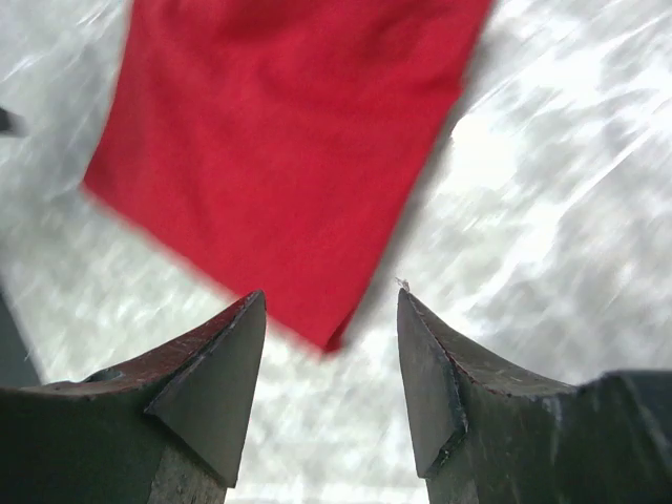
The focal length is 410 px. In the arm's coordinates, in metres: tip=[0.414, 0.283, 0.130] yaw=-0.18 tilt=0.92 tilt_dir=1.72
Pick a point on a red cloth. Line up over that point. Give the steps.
Red cloth: pixel (271, 130)
Where the gripper would land: (410, 276)
Offset right in the picture ≈ -0.083 m
Offset up in the picture ≈ 0.092 m
Picture right, in the arm's axes = (cos(yaw), sin(yaw)) = (cos(-0.18), sin(-0.18)) = (0.984, -0.179)
Picture up, in the arm's axes = (-sin(yaw), cos(yaw)) = (0.179, 0.984)
Move = offset right × picture right + offset up × picture up = -0.083 × (0.984, -0.179) + 0.092 × (0.179, 0.984) = (-0.065, 0.105) m
Goal = tip + move = (0.414, 0.283) + (-0.065, 0.105) = (0.349, 0.388) m
Length of the move = √((-0.065)² + 0.105²) = 0.123 m
Lined up to begin with (within 0.02 m)? 0.123 ≥ 0.02, so no
